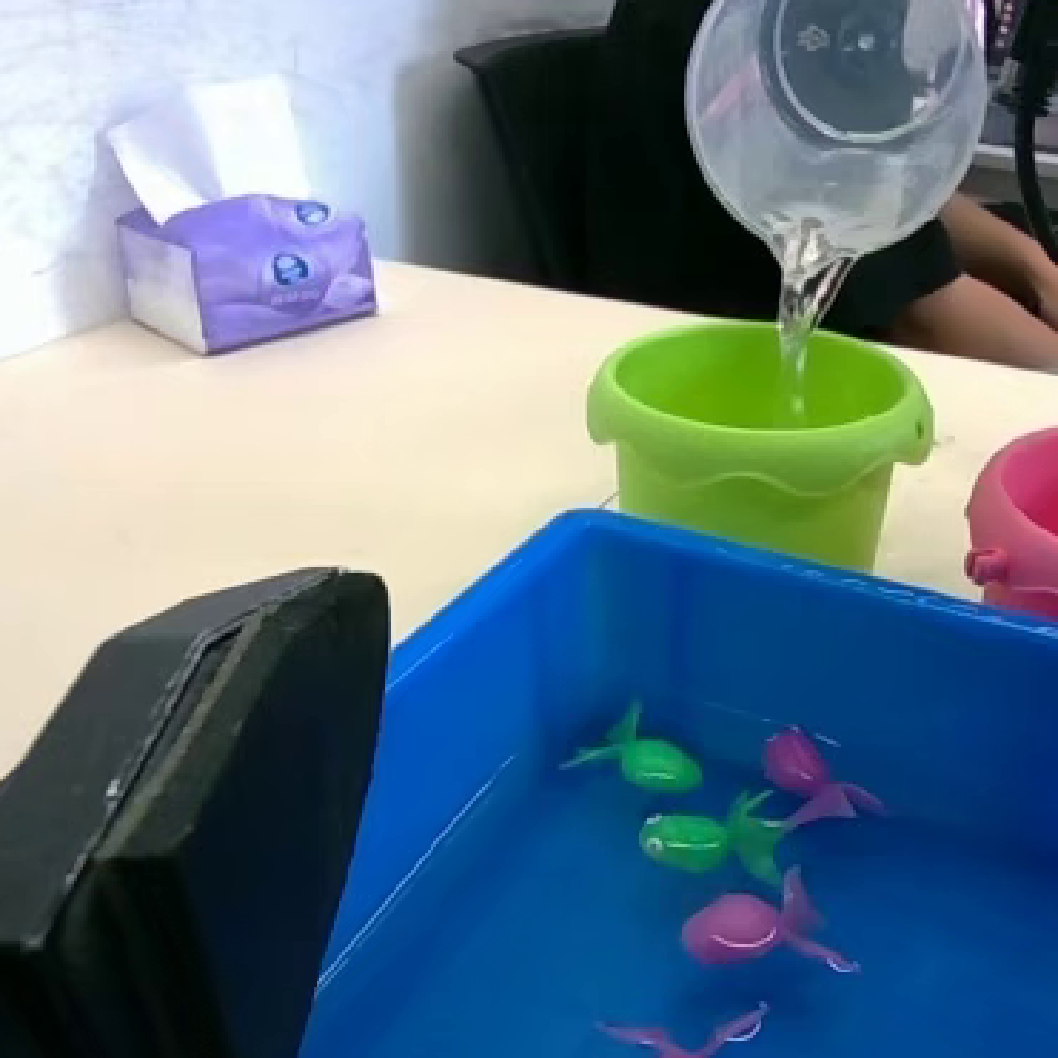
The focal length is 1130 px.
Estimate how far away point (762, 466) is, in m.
0.342
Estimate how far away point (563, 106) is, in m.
0.936
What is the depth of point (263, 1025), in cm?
6.9
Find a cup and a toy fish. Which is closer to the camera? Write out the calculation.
Cup: pixel (839, 89), depth: about 37.5 cm
Toy fish: pixel (717, 922), depth: about 27.0 cm
Comparison: 27.0 < 37.5
Closer: toy fish
